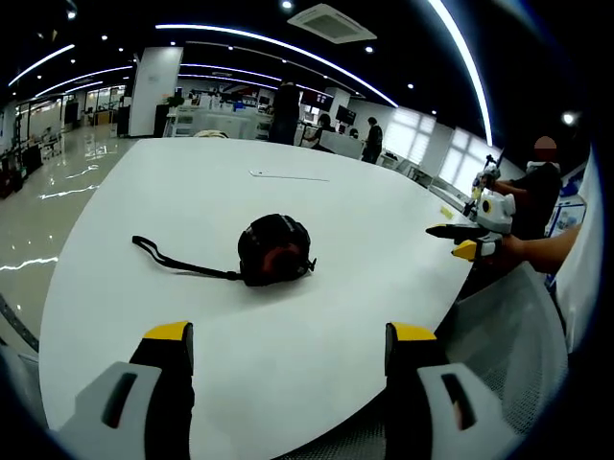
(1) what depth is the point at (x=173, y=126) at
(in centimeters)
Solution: 236.3
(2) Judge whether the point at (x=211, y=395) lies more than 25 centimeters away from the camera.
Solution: no
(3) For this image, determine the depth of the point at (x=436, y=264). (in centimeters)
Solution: 43.5
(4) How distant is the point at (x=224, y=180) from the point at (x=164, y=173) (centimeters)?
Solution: 17.9
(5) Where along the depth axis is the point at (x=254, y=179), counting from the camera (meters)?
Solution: 0.548
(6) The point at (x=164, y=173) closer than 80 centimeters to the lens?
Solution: yes
